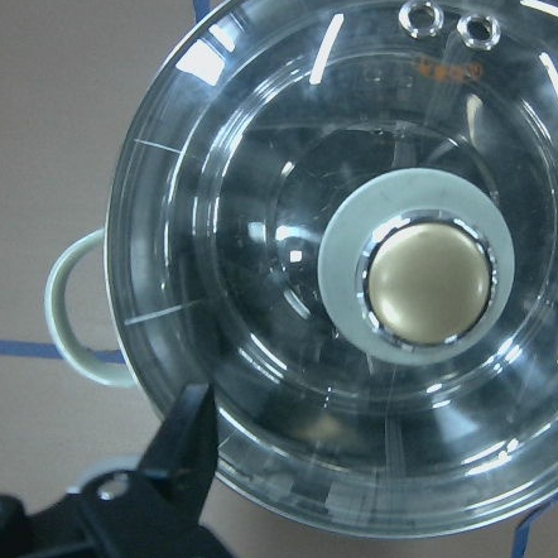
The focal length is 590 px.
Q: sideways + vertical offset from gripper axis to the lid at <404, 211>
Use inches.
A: right: 0.2 in, up: 1.8 in
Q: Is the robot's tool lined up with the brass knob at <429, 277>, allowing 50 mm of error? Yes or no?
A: yes
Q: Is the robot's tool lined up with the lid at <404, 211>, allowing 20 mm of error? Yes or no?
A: no
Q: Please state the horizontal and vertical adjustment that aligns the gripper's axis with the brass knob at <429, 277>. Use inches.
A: right: 0.5 in, up: 1.1 in
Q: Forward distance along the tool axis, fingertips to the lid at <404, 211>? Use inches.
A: 1.7 in
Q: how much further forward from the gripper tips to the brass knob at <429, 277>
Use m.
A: 0.028 m
